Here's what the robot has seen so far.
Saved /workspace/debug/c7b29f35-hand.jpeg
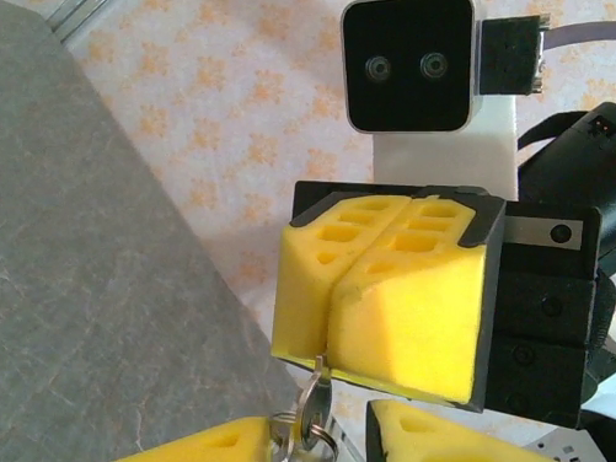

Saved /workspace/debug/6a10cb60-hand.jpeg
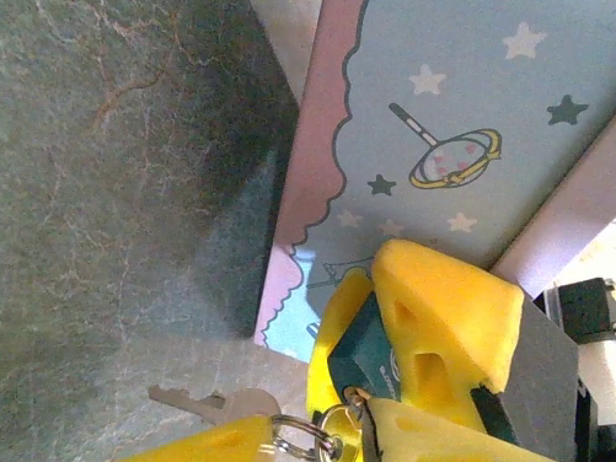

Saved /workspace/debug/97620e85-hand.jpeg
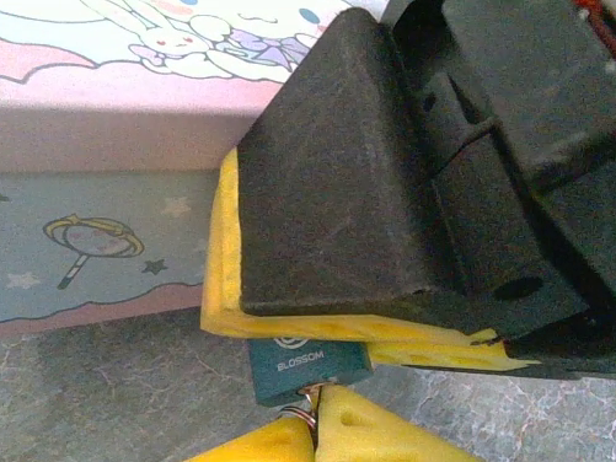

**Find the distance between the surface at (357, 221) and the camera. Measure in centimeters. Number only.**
6.0

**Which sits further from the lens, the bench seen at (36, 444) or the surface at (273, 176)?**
bench seen at (36, 444)

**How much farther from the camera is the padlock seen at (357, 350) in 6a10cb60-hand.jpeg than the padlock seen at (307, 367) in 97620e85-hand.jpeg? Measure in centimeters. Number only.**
2.7

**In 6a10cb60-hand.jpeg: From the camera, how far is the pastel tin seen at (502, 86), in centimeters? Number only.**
9.6

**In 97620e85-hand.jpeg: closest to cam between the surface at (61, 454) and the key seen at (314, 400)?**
key seen at (314, 400)

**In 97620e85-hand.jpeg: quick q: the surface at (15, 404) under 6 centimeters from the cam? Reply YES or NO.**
NO

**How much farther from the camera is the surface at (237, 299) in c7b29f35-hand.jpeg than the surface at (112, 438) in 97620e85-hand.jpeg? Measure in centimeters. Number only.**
61.6

